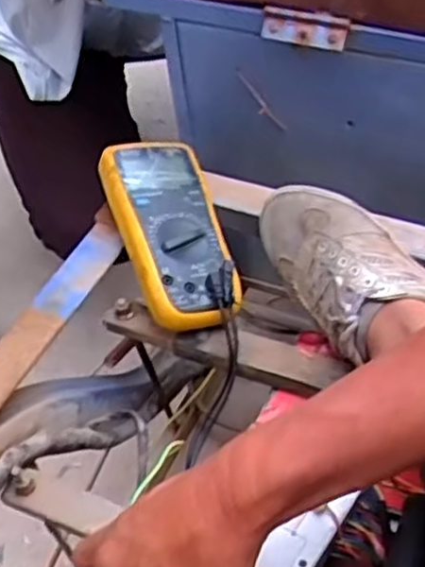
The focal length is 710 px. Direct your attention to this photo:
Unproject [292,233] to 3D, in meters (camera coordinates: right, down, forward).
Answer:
(0.067, -0.041, 0.599)

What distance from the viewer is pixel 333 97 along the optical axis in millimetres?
629

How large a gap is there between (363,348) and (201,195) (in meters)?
0.211

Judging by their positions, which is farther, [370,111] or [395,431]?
[370,111]

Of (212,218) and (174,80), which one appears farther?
(174,80)

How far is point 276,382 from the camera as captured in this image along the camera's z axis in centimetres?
57.5

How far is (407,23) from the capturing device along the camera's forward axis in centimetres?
55.2

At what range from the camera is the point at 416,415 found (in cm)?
31.1

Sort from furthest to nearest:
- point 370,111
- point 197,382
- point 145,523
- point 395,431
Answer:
point 197,382
point 370,111
point 145,523
point 395,431

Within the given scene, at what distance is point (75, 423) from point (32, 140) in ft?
1.553

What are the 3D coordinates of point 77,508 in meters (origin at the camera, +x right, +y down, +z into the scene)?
(-0.099, 0.166, 0.521)

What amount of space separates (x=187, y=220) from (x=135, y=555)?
1.048 ft

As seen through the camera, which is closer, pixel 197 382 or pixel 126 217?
pixel 126 217

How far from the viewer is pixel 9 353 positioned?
22.21 inches

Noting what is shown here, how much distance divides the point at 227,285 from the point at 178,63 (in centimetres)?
23.5

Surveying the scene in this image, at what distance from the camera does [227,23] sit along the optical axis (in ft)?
2.061

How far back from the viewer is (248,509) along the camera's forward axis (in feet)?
1.093

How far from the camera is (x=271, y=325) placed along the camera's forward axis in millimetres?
824

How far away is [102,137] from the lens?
1000 mm

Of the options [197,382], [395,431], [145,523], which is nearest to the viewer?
[395,431]

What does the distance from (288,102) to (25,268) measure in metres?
0.644

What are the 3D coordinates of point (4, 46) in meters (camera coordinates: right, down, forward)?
(-0.283, -0.321, 1.015)

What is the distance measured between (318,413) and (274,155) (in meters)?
0.407
